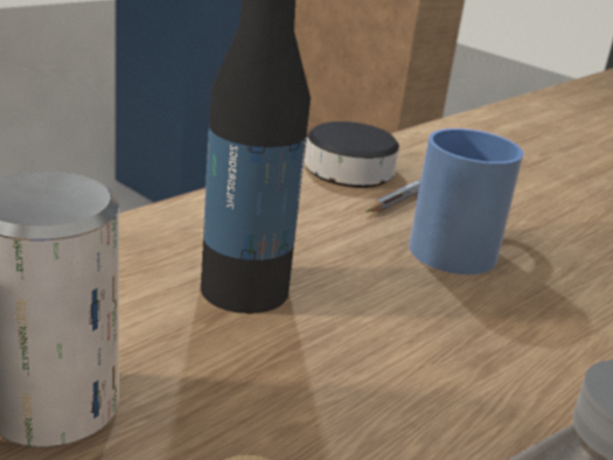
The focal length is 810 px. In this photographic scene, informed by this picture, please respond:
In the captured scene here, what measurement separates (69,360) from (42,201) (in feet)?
0.243

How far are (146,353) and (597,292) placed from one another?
334mm

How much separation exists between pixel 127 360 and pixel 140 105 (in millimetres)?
2330

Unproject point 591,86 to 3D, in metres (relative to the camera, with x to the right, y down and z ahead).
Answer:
(0.398, -0.200, 1.130)

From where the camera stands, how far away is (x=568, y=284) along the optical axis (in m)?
0.605

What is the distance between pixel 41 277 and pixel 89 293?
2.4cm

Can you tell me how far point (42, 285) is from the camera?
13.85 inches

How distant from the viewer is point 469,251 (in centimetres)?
59.2

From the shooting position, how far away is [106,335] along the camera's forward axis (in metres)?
0.387

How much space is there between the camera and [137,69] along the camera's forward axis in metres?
2.661

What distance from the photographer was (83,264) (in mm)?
357

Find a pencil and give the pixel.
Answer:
(395, 197)

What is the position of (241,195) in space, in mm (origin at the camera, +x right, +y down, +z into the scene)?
(-39, -21, 485)

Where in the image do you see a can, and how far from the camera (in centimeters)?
[46,305], 35.7 centimeters

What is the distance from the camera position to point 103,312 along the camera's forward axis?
378 mm

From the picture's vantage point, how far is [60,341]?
14.46 inches
